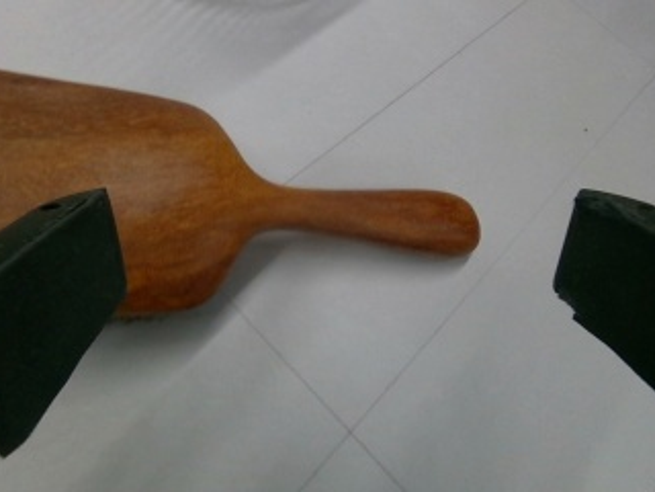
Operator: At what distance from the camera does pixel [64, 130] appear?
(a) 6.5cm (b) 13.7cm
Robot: b
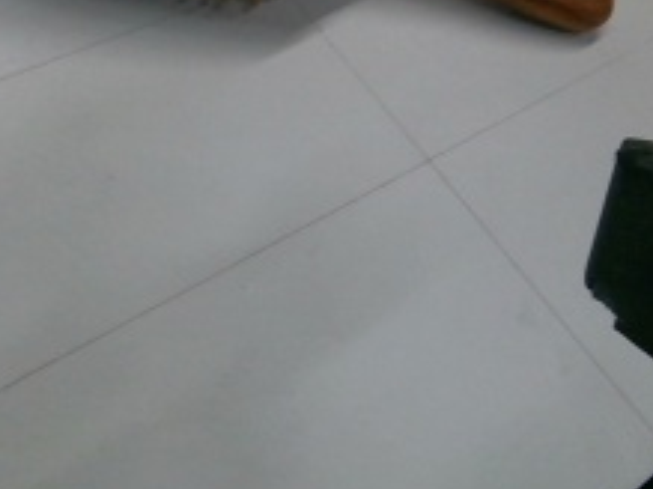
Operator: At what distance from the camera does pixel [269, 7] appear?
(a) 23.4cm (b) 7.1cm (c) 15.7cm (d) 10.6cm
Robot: a
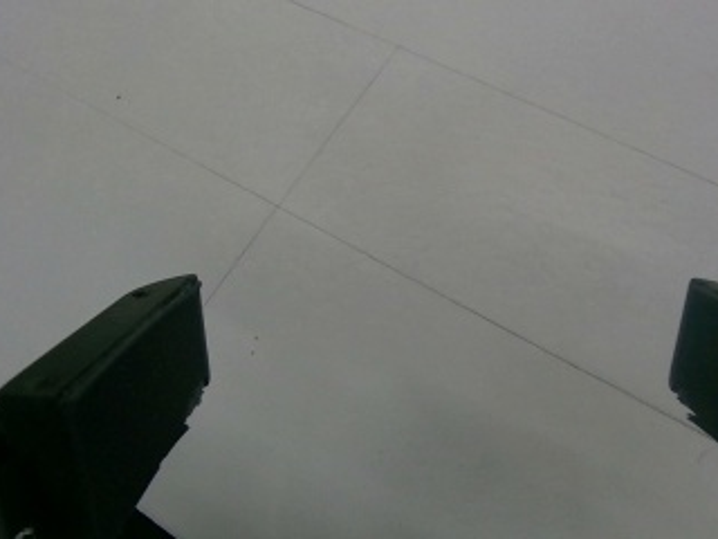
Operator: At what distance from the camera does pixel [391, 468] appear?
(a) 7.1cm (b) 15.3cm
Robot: b
